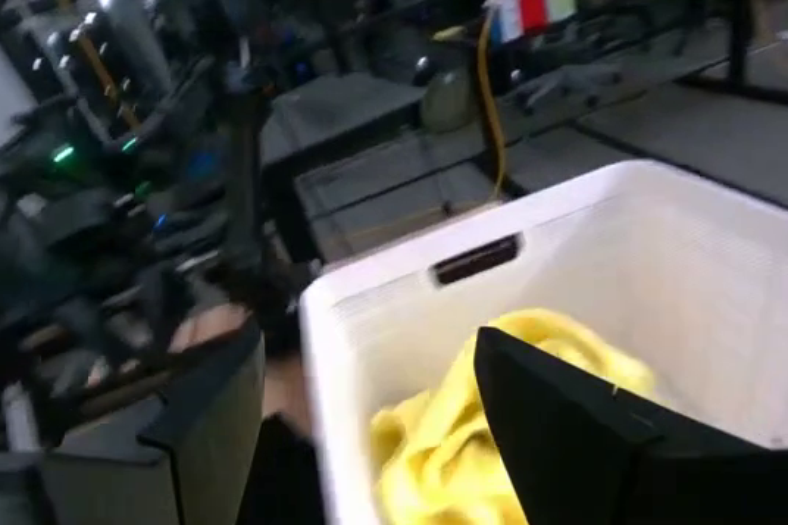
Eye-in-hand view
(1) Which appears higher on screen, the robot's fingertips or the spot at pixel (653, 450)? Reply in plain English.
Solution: The robot's fingertips are higher in the picture.
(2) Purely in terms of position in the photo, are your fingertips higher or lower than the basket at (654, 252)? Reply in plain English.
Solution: In the photo, the fingertips appear lower than the basket at (654, 252).
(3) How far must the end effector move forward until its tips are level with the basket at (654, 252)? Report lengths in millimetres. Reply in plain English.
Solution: The approach depth from the fingertips to the basket at (654, 252) is about 276 mm.
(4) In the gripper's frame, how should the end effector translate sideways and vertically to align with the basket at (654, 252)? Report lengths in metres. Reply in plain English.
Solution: Aligning the claw with the basket at (654, 252) in gripper coordinates takes 0.257 m right and 0.073 m down.
